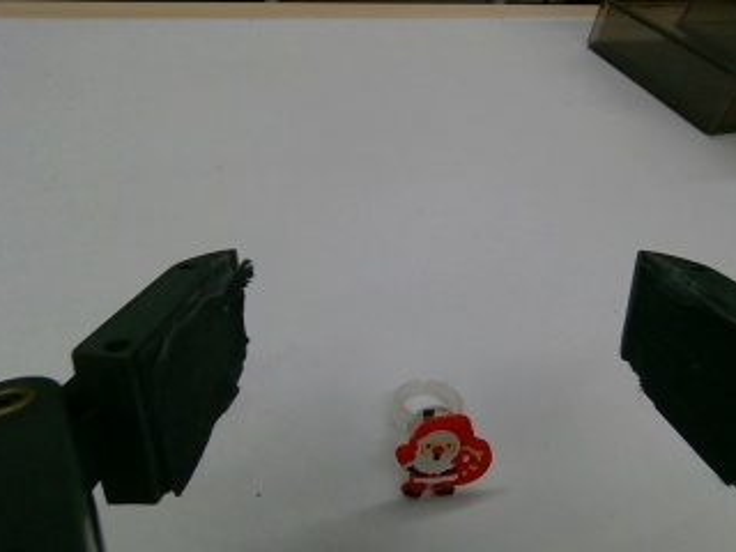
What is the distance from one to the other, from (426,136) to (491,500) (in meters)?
0.183

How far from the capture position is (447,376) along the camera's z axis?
15.8 cm

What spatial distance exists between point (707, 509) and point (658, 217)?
0.448ft

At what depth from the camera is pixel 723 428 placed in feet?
0.241

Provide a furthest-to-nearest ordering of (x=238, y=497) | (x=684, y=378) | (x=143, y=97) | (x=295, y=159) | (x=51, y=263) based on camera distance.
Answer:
(x=143, y=97)
(x=295, y=159)
(x=51, y=263)
(x=238, y=497)
(x=684, y=378)

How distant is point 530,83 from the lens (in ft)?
1.038

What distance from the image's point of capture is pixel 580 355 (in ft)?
0.546

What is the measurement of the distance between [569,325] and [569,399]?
0.031 meters

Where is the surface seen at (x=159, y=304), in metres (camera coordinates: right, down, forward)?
(-0.033, 0.005, 0.080)

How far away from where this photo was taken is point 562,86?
12.54 inches

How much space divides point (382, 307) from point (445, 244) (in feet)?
0.141

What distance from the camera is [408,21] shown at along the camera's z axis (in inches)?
14.79

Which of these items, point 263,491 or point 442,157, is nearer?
point 263,491

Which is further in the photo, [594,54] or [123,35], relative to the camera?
[594,54]

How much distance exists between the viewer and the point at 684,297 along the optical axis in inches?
3.20

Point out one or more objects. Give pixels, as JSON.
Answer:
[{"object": "Santa ring", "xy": [440, 442]}]

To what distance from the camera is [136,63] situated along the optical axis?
0.939 feet

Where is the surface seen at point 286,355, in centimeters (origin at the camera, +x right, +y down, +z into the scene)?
(-2.6, 2.5, 16.2)
